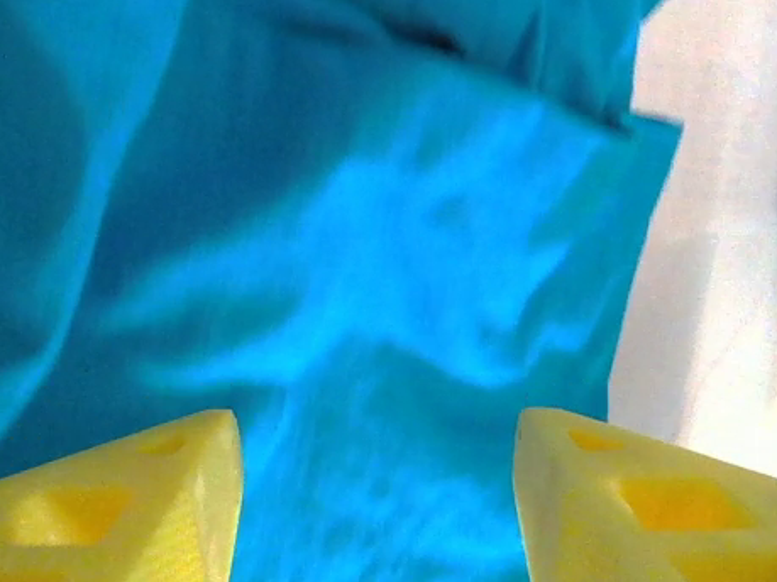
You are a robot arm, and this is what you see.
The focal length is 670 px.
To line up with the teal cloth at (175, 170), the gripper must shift left.
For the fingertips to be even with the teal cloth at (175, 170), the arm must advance 3.8 cm.
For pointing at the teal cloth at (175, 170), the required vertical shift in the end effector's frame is up.
